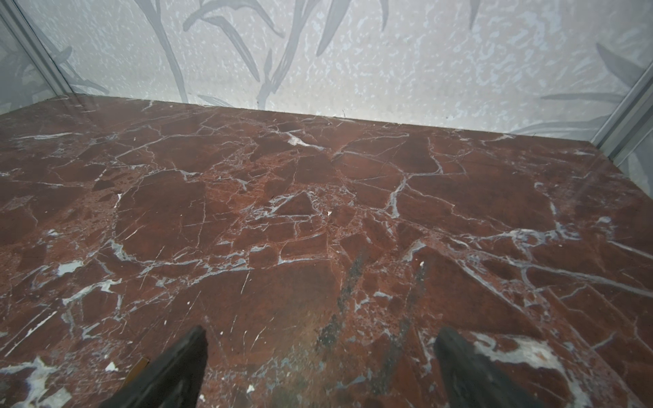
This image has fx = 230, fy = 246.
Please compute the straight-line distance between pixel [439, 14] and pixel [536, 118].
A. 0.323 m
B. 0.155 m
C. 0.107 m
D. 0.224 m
D. 0.224 m
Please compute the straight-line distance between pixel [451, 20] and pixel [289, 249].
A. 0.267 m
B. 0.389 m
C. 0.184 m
B. 0.389 m
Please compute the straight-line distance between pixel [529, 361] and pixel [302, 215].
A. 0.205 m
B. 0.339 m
A. 0.205 m
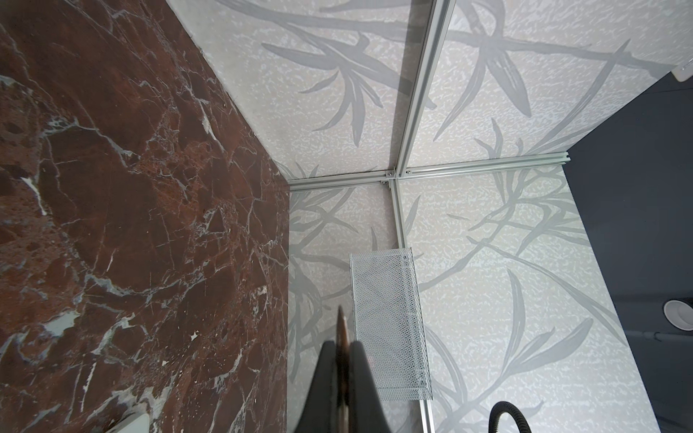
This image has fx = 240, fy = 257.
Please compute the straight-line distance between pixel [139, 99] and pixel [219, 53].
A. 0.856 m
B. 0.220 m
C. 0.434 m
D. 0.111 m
B. 0.220 m
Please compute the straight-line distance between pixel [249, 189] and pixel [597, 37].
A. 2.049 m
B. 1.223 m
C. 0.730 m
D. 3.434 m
C. 0.730 m
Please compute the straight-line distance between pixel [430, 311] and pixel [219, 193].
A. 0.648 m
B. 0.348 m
A. 0.648 m
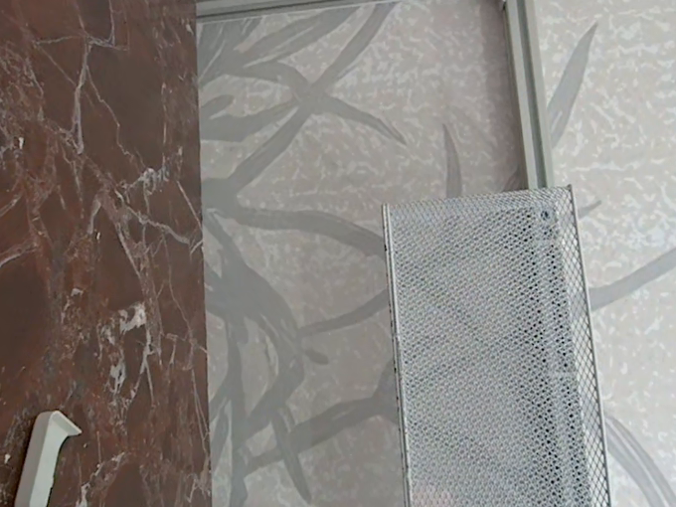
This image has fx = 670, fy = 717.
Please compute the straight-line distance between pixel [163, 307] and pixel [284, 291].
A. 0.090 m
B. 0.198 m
B. 0.198 m
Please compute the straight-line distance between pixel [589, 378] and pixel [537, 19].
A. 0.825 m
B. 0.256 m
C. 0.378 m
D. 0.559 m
C. 0.378 m
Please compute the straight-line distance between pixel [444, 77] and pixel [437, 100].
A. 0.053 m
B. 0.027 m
B. 0.027 m
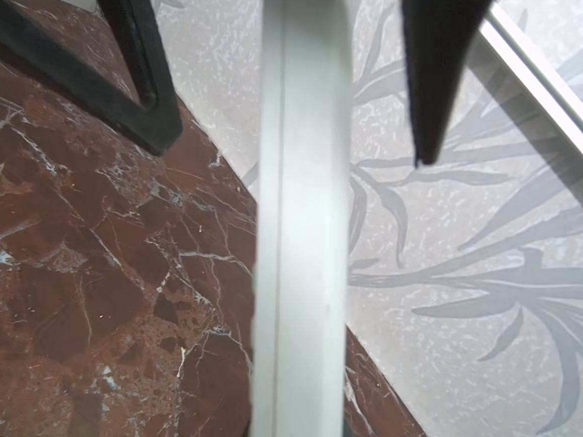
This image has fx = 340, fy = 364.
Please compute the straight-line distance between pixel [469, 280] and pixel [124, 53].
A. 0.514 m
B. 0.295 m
A. 0.514 m
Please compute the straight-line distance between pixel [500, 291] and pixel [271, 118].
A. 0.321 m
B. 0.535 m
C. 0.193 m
B. 0.535 m
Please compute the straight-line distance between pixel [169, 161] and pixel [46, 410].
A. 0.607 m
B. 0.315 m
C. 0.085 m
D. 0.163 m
B. 0.315 m
